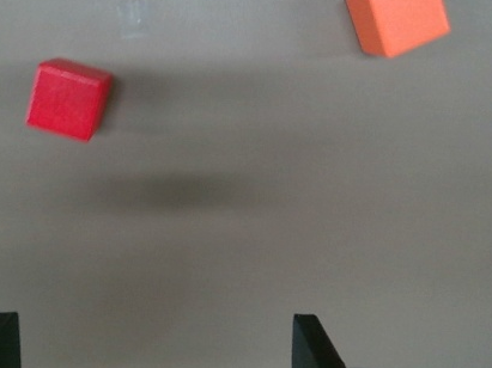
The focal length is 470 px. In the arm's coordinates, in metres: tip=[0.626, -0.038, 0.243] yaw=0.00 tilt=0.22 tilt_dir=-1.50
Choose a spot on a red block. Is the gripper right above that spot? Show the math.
Red block: pixel (70, 91)
Going straight down, the gripper lands at: (169, 133)
Offset right in the picture ≈ -0.071 m
Offset up in the picture ≈ 0.047 m
Picture right, in the arm's axes = (cos(yaw), sin(yaw)) = (cos(0.00), sin(0.00)) = (1.000, 0.000)
Picture up, in the arm's axes = (-sin(yaw), cos(yaw)) = (0.000, 1.000)
Move = offset right · picture right + offset up · picture up = -0.071 · (1.000, 0.000) + 0.047 · (0.000, 1.000) = (-0.071, 0.047) m
Goal = tip + move = (0.626, -0.038) + (-0.071, 0.047) = (0.555, 0.009) m
Distance to move = √((-0.071)² + 0.047²) = 0.085 m
Lined up (within 0.02 m)? 0.085 ≥ 0.02, so no
